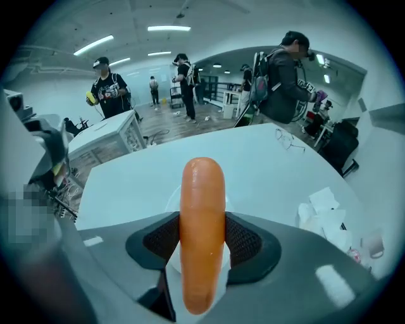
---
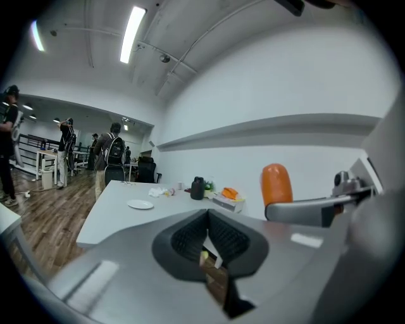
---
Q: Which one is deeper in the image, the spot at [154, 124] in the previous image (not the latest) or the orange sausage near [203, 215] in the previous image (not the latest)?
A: The spot at [154, 124] in the previous image (not the latest)
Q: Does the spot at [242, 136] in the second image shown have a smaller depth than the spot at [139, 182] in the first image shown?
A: No
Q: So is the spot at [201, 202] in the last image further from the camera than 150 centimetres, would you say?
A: No
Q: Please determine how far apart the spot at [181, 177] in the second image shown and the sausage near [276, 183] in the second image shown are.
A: Roughly 153.4 centimetres
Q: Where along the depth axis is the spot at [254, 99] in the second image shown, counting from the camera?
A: Roughly 66.6 centimetres
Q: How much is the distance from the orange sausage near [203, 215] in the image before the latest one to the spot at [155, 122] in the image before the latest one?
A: Roughly 290.7 centimetres
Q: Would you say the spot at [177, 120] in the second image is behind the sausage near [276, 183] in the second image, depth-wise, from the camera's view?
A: Yes
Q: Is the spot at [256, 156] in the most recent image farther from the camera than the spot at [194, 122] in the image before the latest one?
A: No
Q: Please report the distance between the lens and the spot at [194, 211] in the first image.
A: Roughly 8.6 centimetres
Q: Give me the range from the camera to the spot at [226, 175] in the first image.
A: Roughly 23.7 centimetres
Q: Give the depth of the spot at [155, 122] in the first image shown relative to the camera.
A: Roughly 239.2 centimetres
